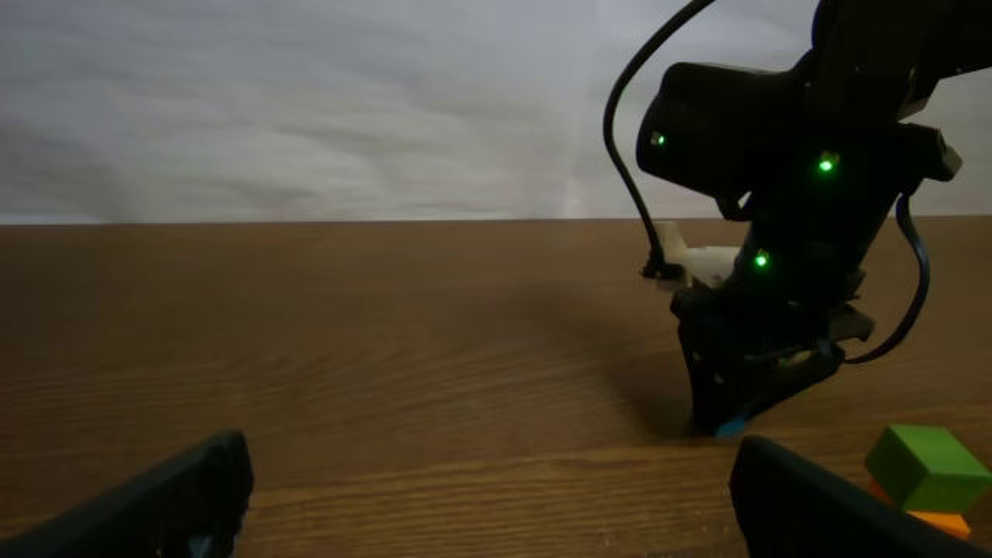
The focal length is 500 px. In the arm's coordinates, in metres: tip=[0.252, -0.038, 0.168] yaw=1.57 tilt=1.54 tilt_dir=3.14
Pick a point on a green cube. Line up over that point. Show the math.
Green cube: at (924, 467)
Spot straight below the gripper: below the picture
Gap right in the picture ≈ 0.198 m
Gap up in the picture ≈ 0.091 m
Picture right, in the arm's axes = (cos(yaw), sin(yaw)) = (cos(1.57), sin(1.57)) = (0.001, 1.000)
Picture up, in the arm's axes = (-sin(yaw), cos(yaw)) = (-1.000, 0.001)
Move = gap right * picture right + gap up * picture up = 0.198 * (0.001, 1.000) + 0.091 * (-1.000, 0.001) = (-0.091, 0.198) m
Target = tip + move = (0.252, -0.038) + (-0.091, 0.198) = (0.161, 0.160) m
Length of the move = sqrt((-0.091)^2 + 0.198^2) = 0.218 m
Lined up before the move (within 0.02 m)? 0.218 >= 0.02, so no
